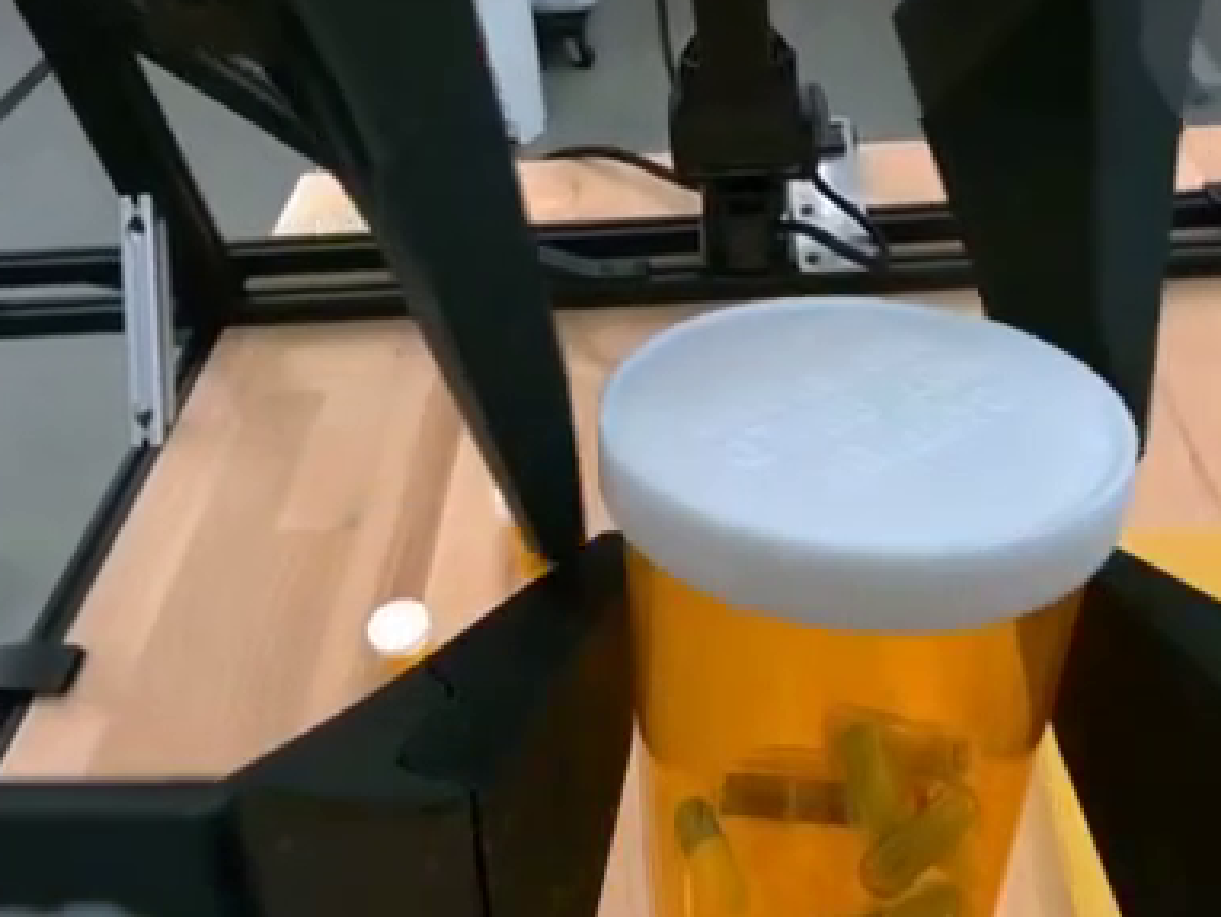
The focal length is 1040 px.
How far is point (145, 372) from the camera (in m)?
0.629
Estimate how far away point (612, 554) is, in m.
0.098
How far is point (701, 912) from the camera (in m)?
0.096
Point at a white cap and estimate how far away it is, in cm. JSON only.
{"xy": [871, 455], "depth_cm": 7.9}
